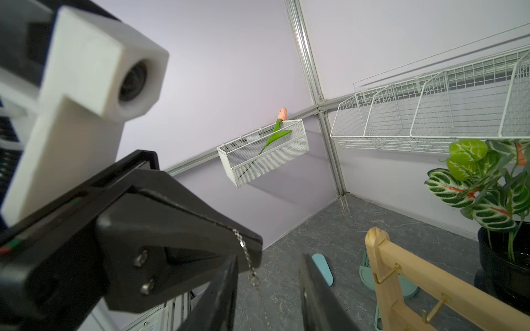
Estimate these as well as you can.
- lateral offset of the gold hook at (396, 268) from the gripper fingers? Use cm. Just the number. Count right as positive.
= +13.2
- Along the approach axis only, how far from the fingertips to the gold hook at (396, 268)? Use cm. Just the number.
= 6.3
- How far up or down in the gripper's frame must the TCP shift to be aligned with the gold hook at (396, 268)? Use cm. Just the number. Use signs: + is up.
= -8.9
